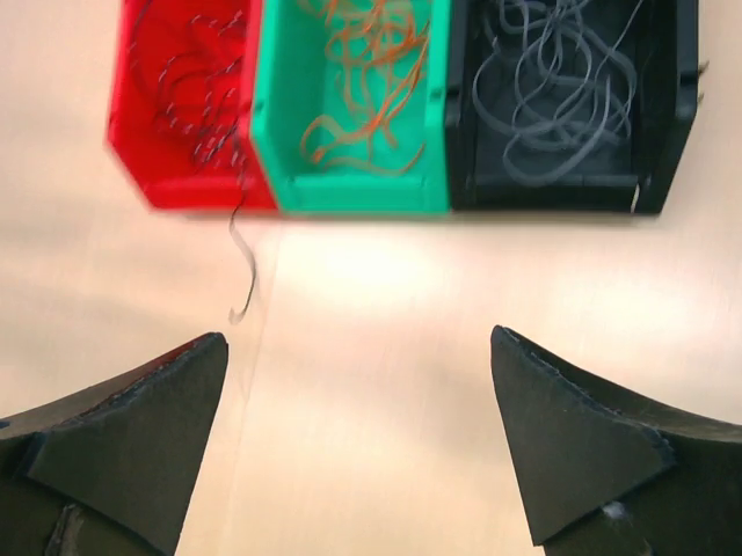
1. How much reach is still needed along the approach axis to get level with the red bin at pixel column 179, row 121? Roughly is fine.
26cm forward.
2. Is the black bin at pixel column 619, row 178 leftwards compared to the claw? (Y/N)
N
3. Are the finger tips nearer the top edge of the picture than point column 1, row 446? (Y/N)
Y.
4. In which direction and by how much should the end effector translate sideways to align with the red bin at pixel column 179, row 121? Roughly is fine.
15cm to the left, more or less.
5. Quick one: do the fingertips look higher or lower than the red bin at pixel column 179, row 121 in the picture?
In the picture, the fingertips appear lower than the red bin at pixel column 179, row 121.
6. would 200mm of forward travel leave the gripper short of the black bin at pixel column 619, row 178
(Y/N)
N
